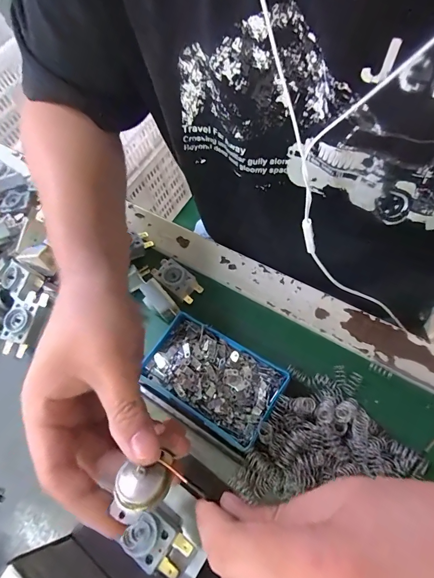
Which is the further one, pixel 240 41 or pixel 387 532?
pixel 240 41

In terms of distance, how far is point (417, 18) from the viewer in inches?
6.19

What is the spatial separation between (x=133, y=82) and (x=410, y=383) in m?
0.337

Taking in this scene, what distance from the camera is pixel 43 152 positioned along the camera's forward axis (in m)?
0.293

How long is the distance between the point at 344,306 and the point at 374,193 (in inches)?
4.57

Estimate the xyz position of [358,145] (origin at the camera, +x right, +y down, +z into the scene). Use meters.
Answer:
(0.089, -0.090, 0.213)

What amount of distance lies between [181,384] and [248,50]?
0.248 m

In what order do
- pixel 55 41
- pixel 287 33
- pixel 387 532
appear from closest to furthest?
pixel 387 532, pixel 287 33, pixel 55 41

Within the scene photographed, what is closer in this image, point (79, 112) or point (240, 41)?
point (240, 41)

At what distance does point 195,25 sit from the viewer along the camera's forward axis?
0.209 metres

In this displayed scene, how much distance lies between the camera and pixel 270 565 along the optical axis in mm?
124

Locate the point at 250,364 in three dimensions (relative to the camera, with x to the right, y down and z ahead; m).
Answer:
(0.029, 0.066, 0.294)

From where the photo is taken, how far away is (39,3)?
9.25 inches

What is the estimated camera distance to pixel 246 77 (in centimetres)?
21.9

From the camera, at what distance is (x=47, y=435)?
0.169m

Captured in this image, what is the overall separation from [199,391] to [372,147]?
223 mm

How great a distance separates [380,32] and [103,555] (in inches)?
13.37

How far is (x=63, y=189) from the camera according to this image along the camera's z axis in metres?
0.274

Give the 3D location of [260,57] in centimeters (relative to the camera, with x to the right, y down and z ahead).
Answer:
(2.6, -13.9, 20.3)

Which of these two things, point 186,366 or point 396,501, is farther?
point 186,366

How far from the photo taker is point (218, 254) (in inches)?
14.36

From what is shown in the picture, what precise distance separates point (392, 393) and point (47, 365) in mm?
261

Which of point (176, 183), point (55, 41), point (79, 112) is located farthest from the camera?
point (176, 183)
